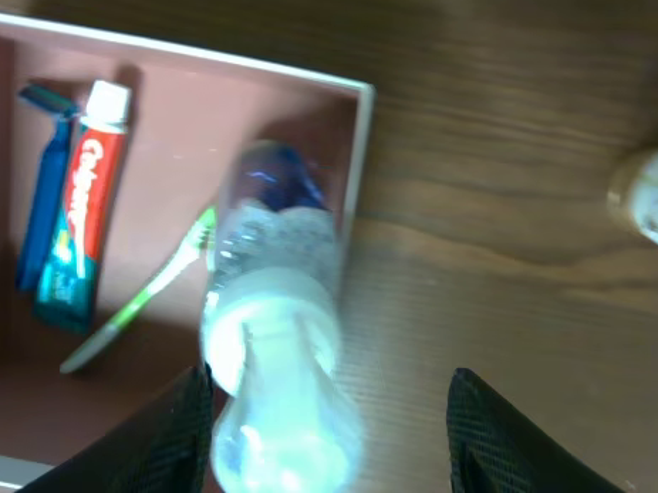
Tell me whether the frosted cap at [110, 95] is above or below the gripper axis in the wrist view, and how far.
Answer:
up: 1.5 inches
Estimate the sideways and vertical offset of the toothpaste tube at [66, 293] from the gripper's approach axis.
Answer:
left: 5.9 inches, then down: 2.6 inches
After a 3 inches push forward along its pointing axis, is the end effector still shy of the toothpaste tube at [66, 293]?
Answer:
yep
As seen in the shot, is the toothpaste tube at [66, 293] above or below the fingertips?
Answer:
above
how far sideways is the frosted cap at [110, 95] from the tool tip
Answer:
left: 4.4 inches
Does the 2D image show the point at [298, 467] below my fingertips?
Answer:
yep
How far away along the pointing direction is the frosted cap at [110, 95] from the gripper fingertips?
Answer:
approx. 6.6 inches
